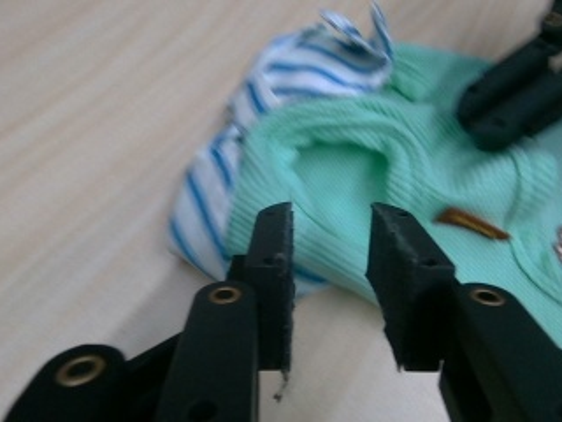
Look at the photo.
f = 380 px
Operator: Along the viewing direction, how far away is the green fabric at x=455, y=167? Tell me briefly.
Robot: The camera is 15.6 cm from the green fabric at x=455, y=167.
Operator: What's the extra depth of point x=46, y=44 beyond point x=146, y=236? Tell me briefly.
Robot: Estimated 3.8 cm.
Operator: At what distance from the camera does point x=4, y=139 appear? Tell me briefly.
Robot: 17.4 cm.
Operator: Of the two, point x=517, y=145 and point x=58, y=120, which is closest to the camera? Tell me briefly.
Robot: Point x=517, y=145 is in front.
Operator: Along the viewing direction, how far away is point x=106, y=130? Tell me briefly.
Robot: Around 17.9 cm.
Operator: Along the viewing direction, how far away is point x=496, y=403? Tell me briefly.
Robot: The camera is 5.2 cm from point x=496, y=403.
